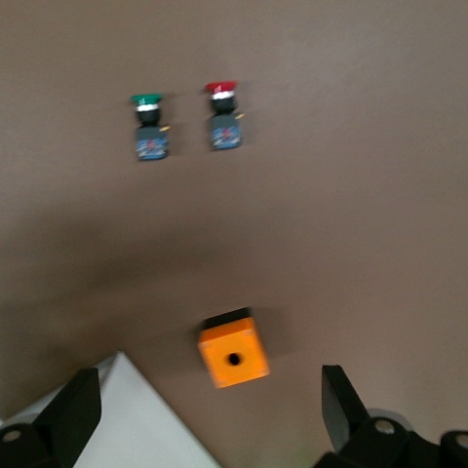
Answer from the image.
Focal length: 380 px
[request] you're the gripper. is the orange cube less than 500 mm from your fingertips?
[reply] Yes
